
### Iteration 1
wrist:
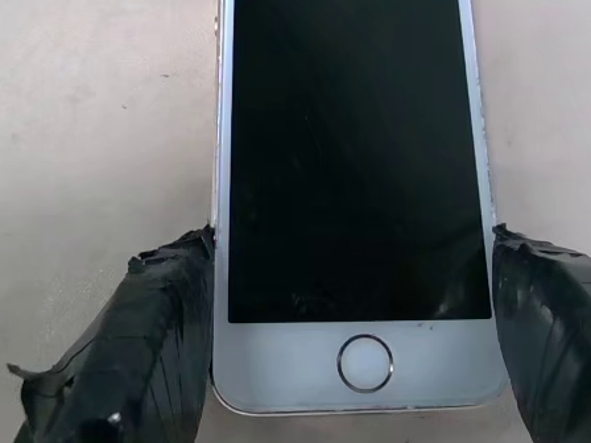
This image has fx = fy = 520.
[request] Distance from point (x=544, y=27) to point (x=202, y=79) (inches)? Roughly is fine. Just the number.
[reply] 3
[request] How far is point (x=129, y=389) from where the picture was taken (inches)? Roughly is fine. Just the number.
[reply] 2
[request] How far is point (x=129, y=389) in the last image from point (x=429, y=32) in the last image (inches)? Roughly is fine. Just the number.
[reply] 4
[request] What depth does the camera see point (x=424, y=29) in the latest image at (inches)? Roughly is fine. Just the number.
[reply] 4

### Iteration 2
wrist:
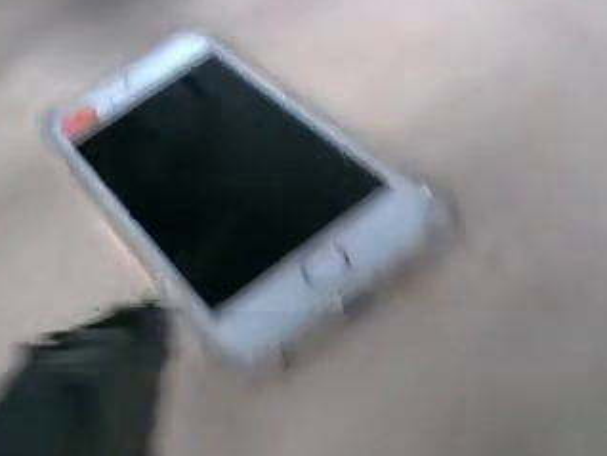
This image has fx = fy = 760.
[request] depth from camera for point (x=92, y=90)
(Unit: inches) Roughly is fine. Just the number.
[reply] 9
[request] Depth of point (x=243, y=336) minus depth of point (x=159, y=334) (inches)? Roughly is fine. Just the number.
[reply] 2
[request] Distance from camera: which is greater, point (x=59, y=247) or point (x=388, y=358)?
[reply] point (x=59, y=247)
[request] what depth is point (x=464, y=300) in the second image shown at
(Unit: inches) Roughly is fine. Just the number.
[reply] 5
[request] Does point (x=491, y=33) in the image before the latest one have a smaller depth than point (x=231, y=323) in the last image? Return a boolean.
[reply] True
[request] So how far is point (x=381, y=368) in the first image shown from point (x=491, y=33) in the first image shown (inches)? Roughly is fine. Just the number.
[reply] 3
